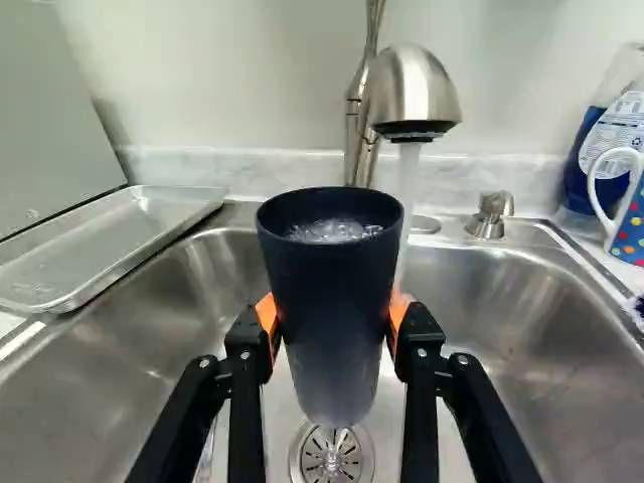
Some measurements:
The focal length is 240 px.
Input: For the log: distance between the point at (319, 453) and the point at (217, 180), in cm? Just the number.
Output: 50.4
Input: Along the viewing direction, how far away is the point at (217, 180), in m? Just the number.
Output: 0.494
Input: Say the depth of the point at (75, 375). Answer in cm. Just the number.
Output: 24.7
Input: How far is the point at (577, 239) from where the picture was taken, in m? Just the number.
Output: 0.345
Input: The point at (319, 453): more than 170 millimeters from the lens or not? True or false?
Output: true
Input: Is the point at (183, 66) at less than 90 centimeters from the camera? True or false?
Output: true
